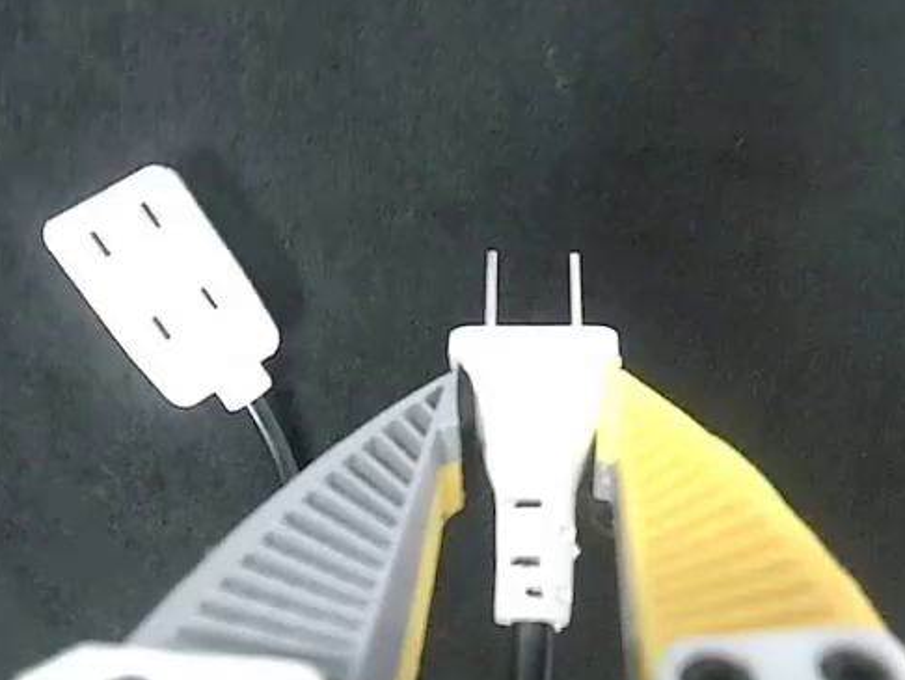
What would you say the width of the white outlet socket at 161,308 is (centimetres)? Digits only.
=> 3.1
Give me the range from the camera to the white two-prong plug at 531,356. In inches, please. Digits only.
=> 5.1
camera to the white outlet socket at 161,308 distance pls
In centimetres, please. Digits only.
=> 19.2
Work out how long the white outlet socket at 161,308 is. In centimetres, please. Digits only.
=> 5.8
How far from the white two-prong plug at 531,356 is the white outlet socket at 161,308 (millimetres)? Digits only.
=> 105
